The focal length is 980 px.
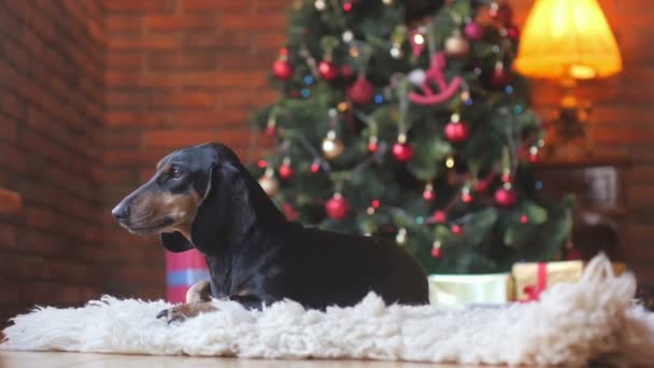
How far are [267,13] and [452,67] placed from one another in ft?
4.02

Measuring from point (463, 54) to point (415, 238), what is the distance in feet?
1.98

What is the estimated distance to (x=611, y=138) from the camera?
407cm

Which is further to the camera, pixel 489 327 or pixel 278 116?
pixel 278 116

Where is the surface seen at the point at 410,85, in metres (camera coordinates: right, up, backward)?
(0.26, 0.31, -3.12)

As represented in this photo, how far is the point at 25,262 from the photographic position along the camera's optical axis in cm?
316

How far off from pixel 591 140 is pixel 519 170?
89 centimetres

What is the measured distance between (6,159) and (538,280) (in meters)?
1.66

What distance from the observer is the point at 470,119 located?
3168mm

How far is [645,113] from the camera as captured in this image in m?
4.07

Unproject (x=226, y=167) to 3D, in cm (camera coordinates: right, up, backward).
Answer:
(-15, 3, -148)

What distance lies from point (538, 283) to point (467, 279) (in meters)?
0.21

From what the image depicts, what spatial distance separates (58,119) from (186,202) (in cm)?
222

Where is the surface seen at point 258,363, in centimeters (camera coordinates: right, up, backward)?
(-8, -22, -118)

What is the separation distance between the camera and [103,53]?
4137mm

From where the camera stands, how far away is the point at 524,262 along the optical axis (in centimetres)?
310

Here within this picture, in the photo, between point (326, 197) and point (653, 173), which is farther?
point (653, 173)

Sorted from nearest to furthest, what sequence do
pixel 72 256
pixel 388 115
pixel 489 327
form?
1. pixel 489 327
2. pixel 388 115
3. pixel 72 256

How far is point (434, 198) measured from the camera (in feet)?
10.4

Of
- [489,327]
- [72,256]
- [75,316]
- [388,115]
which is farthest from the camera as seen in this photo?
[72,256]

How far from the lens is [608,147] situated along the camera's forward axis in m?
4.06

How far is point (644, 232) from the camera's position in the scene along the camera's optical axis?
401cm

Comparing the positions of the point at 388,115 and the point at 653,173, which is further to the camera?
the point at 653,173
